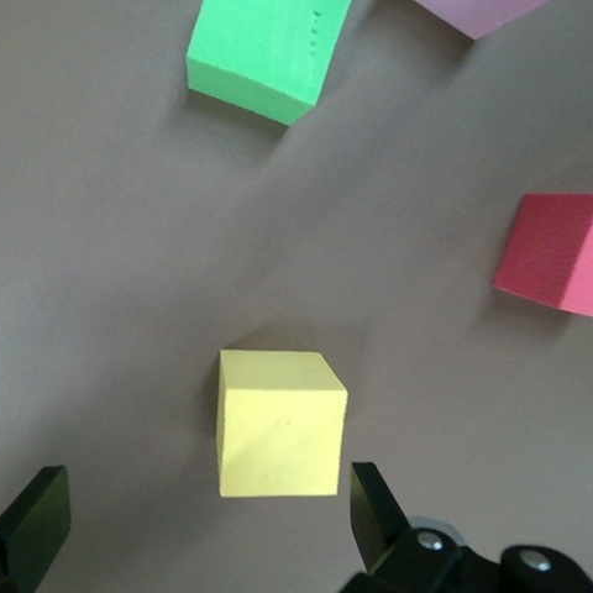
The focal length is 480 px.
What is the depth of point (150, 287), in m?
0.280
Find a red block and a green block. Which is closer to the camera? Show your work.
Red block: at (572, 257), depth ≈ 24.2 cm
Green block: at (264, 51), depth ≈ 20.5 cm
Compare the depths: 20.5 < 24.2
Answer: green block
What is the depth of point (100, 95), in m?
0.256
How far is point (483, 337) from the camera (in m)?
0.306
